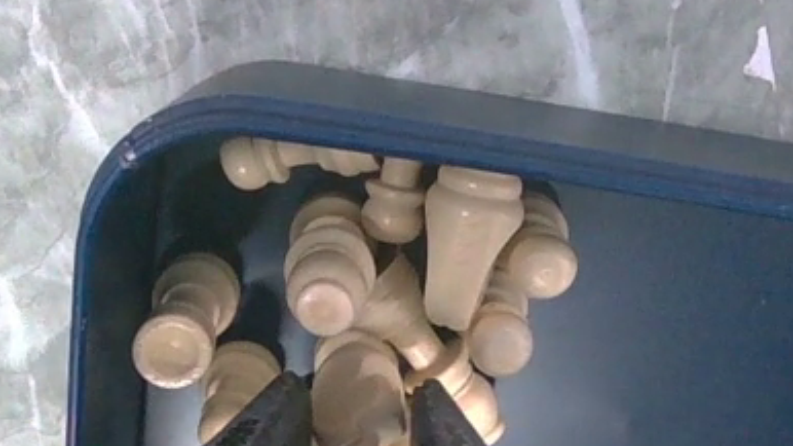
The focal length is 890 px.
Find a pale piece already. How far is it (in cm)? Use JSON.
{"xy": [196, 294], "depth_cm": 15.8}
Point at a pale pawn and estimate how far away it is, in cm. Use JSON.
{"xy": [255, 161], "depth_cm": 15.7}
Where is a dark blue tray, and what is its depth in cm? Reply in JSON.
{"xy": [752, 418], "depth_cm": 19.0}
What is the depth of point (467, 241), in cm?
14.5
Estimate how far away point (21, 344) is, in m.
0.181
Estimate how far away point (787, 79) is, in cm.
16.8
